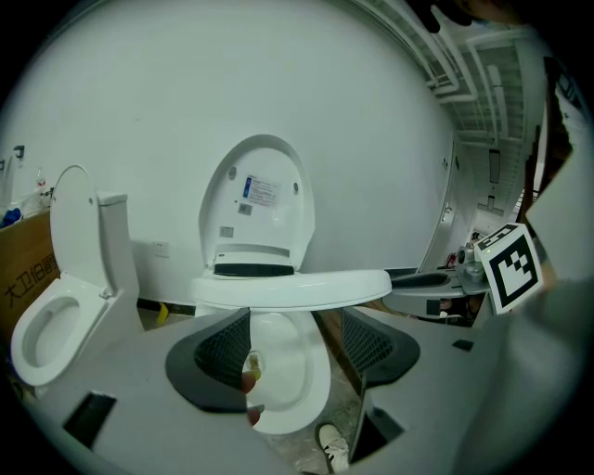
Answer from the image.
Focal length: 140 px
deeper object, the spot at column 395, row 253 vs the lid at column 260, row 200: The spot at column 395, row 253.
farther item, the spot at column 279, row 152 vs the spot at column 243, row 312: The spot at column 279, row 152.
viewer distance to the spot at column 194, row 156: 0.47 m.
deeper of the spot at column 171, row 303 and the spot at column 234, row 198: The spot at column 171, row 303.
